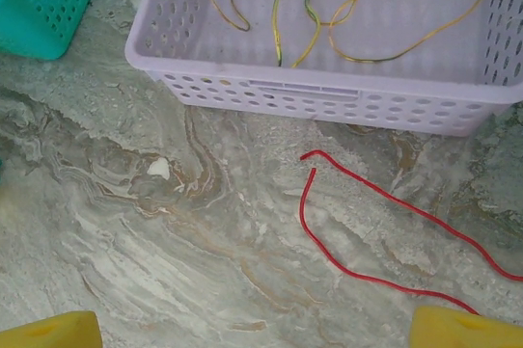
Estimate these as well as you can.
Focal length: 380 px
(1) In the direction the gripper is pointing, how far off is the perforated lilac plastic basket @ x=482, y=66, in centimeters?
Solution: 21.6cm
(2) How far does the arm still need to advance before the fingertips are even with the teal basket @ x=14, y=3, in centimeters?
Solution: 25.5cm
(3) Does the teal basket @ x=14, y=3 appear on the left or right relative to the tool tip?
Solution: left
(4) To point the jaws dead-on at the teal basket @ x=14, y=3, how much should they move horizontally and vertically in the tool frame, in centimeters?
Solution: left by 18.4cm / up by 7.6cm
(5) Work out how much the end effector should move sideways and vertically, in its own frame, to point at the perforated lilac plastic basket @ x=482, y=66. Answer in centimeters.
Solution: right by 17.1cm / up by 3.4cm
